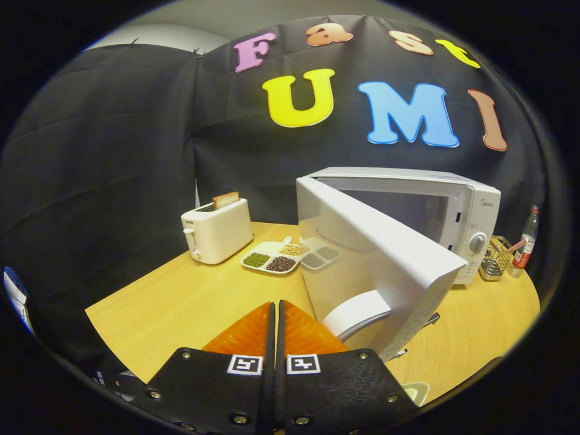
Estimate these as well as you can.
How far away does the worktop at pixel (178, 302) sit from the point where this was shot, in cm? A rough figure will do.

Approximately 35 cm

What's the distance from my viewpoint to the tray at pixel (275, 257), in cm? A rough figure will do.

Approximately 53 cm

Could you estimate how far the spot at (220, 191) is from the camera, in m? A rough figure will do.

Approximately 0.88 m

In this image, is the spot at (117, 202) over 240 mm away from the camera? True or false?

True

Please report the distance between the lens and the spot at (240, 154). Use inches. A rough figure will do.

Approximately 31 in

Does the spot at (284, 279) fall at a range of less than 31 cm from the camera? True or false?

False

